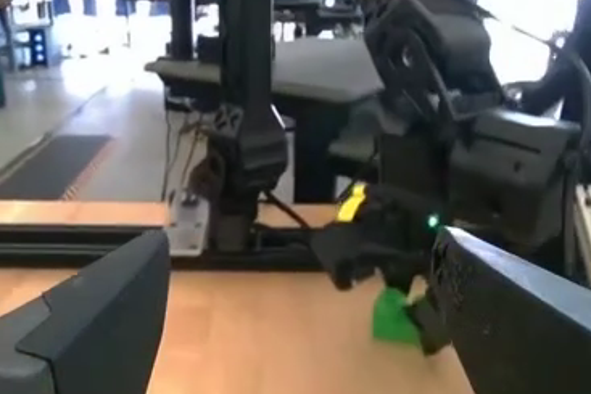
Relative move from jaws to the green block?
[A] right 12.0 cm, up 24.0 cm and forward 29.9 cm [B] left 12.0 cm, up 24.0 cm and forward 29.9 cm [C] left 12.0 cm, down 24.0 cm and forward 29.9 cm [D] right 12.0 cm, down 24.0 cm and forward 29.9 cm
D
